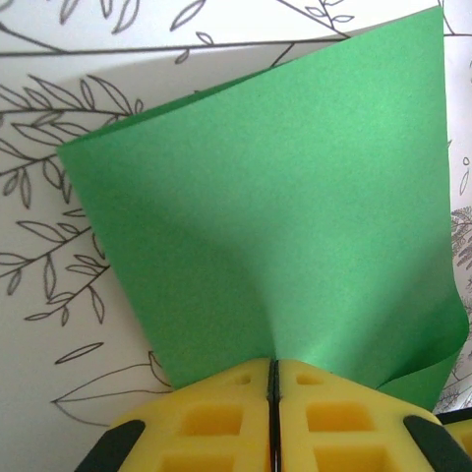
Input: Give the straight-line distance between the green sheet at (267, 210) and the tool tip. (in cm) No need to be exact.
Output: 4 centimetres
